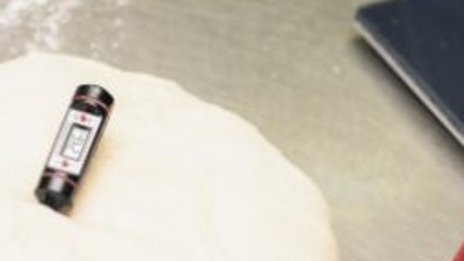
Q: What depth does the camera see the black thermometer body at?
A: 906mm
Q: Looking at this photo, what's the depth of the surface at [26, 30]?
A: 1086mm
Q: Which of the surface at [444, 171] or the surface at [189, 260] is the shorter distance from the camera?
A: the surface at [189, 260]
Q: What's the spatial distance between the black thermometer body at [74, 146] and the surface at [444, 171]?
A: 285mm
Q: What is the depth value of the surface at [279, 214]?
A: 925mm
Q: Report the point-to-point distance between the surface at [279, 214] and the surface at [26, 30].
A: 266mm
